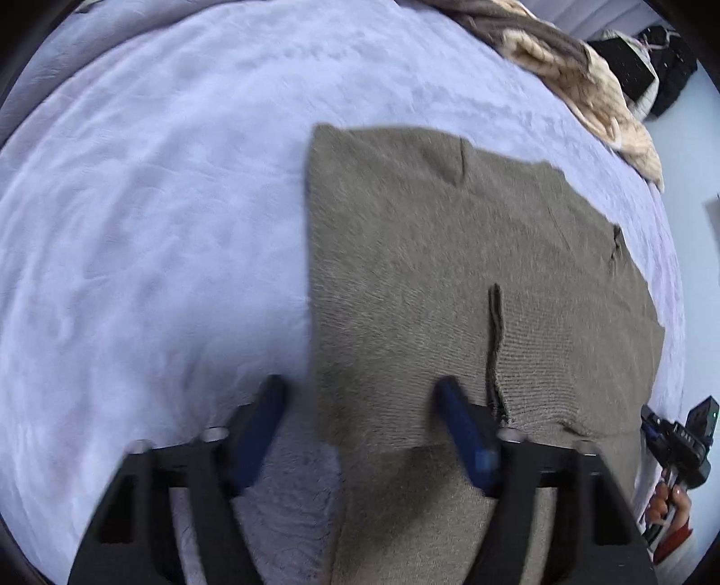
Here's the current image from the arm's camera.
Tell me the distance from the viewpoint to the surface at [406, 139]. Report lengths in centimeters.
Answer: 14.5 centimeters
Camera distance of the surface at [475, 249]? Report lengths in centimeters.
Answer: 14.3 centimeters
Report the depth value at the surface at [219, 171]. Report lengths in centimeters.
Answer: 11.3 centimeters
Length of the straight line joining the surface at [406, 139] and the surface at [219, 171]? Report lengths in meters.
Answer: 0.108 meters
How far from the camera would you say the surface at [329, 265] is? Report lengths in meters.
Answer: 0.120 meters
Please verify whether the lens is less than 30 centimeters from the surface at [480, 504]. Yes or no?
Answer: yes
